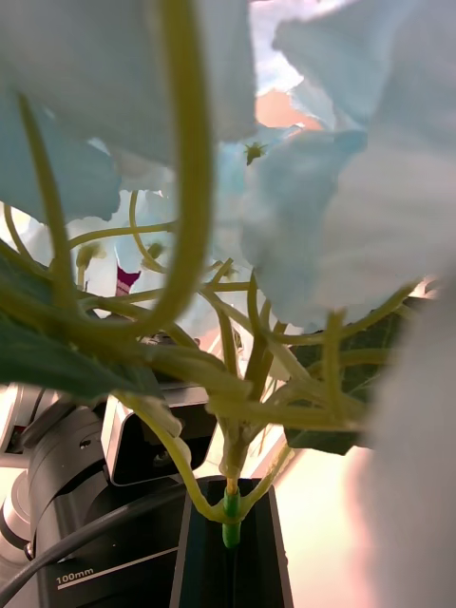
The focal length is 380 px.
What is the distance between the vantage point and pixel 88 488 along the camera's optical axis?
0.599 feet

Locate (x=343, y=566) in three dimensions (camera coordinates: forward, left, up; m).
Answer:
(0.405, -0.132, -0.287)

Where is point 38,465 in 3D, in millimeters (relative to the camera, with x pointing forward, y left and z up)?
(226, 113, -98)

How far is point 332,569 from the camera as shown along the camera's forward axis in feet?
1.361

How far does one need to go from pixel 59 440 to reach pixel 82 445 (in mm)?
24

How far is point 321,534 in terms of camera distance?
0.451m

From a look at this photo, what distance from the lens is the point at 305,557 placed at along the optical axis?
1.487 feet

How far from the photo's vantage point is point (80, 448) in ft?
0.689

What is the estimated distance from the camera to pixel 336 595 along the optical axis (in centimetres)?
39.4

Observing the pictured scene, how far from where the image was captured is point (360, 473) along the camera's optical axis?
0.452 metres

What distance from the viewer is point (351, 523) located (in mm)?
426

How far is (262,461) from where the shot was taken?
22.67 inches

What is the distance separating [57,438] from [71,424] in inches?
0.45

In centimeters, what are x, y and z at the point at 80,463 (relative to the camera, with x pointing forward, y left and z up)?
(20.0, 7.7, -8.5)
